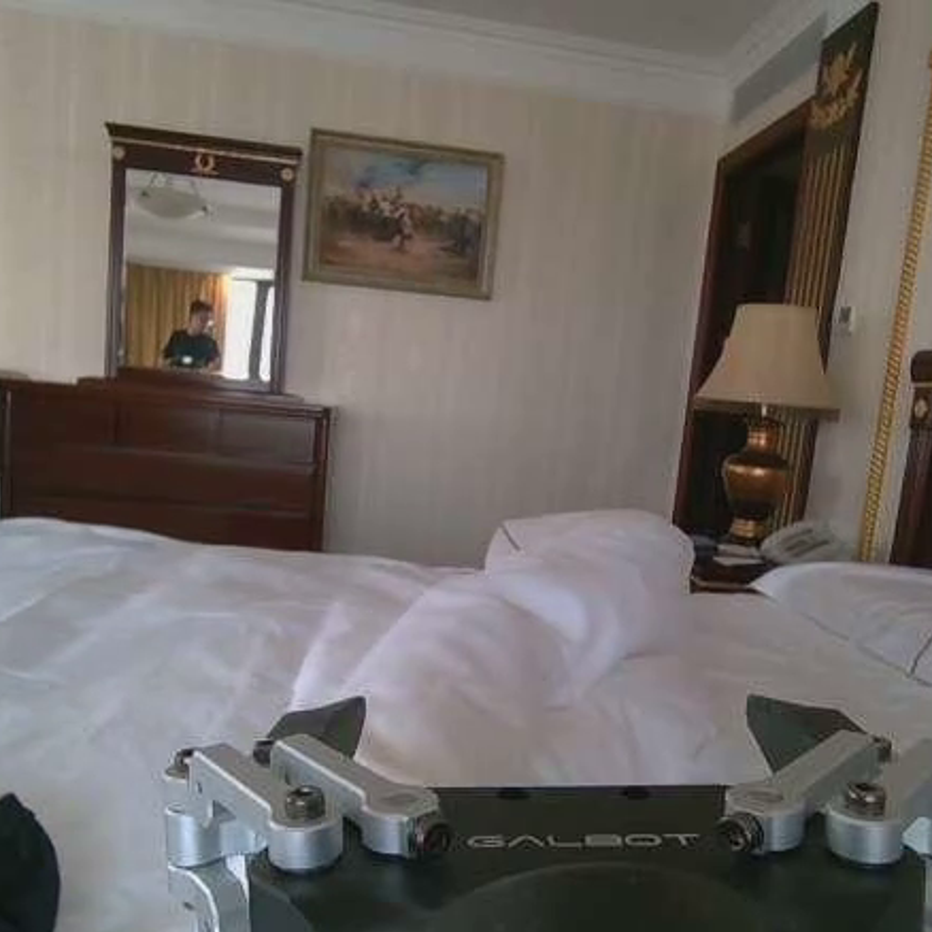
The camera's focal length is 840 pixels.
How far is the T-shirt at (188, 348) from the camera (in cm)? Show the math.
True size ~ 21.2 cm
Edge pixels: (164, 348), (218, 348)
Apparent size = 218 - 164 = 54 px
Depth = focal length * true size / apparent size = 840 * 21.2 / 54 = 329.8 cm
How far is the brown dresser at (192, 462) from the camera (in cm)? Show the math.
True size ~ 113.7 cm
Edge pixels: (2, 447), (326, 474)
Apparent size = sqrt((326 - 2)**2 + (474 - 447)**2) = 325 px
Depth = focal length * true size / apparent size = 840 * 113.7 / 325 = 293.9 cm
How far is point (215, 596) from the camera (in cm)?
125.9
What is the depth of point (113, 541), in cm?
157.2
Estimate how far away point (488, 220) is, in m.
3.552
